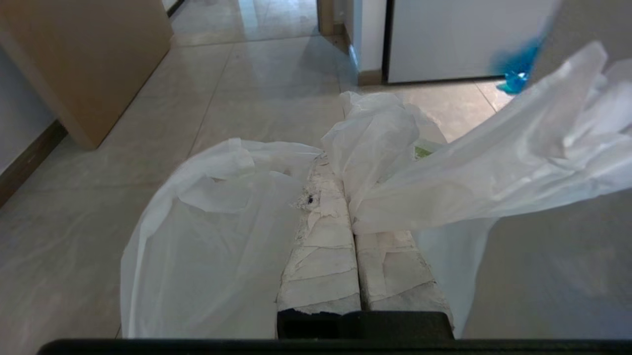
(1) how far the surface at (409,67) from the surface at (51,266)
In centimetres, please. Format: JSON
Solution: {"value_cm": 145.5}
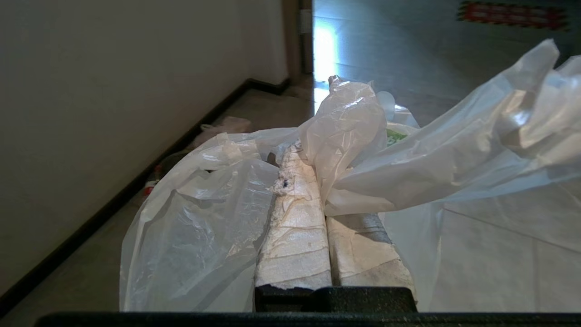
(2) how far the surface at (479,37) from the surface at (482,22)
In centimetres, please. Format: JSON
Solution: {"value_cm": 24.1}
